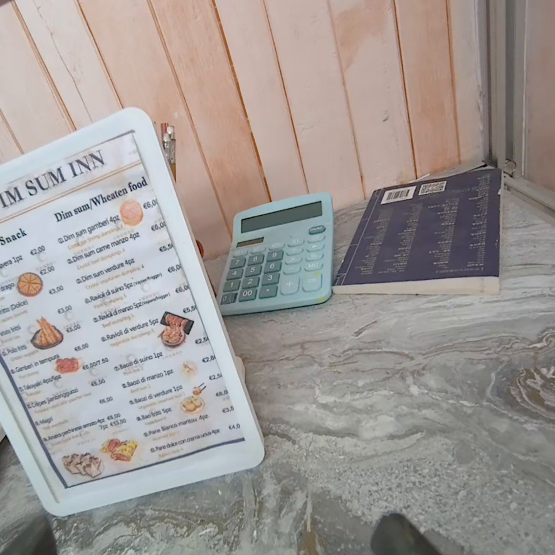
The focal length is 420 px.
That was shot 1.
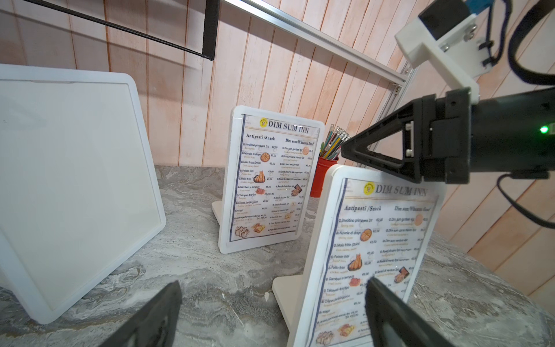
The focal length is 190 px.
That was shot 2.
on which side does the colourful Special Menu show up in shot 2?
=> Right.
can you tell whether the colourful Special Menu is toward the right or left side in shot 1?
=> Left.
